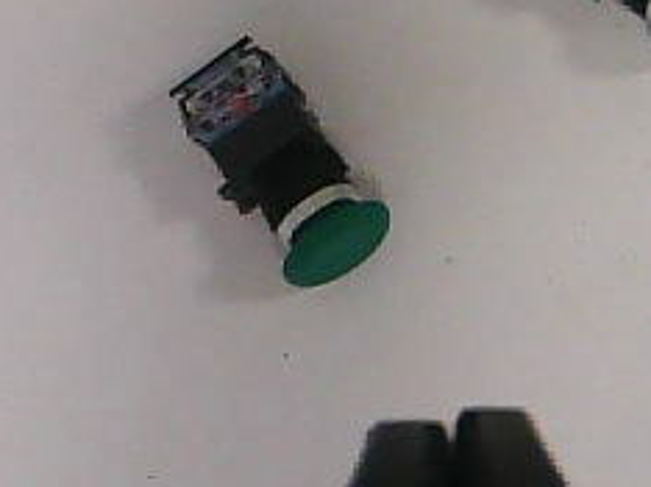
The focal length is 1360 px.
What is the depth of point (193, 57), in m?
0.469
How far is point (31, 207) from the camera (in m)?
0.446
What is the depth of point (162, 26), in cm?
47.3
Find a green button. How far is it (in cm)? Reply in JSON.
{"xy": [349, 229], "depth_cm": 40.6}
